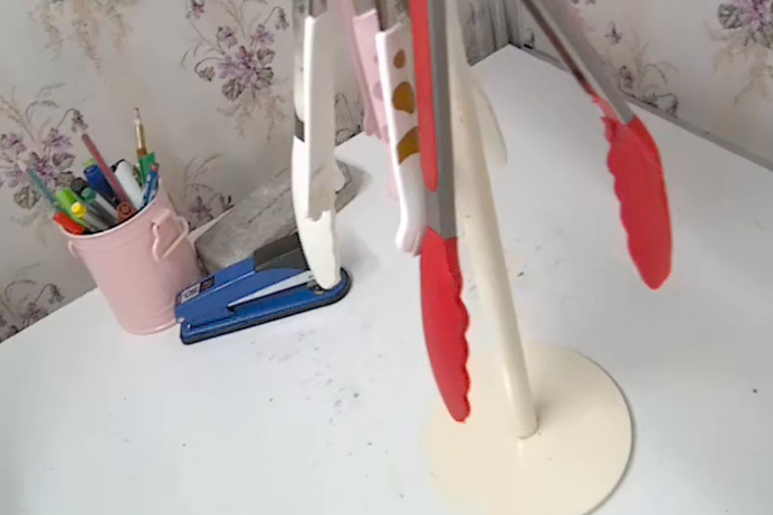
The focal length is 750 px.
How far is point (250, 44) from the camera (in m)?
0.81
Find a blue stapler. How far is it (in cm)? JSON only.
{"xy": [266, 289], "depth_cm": 65.8}
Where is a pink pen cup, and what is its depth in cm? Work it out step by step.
Pixel: (139, 261)
Edges: (102, 292), (190, 235)
Size in pixels = √((190 − 102)² + (292 − 235)²) = 105 px
Actual size ≈ 8.9 cm
Distance from the camera = focal length × actual size / size in pixels = 750 × 8.9 / 105 = 63.6 cm
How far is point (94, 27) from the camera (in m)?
0.72
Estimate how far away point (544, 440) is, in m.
0.51
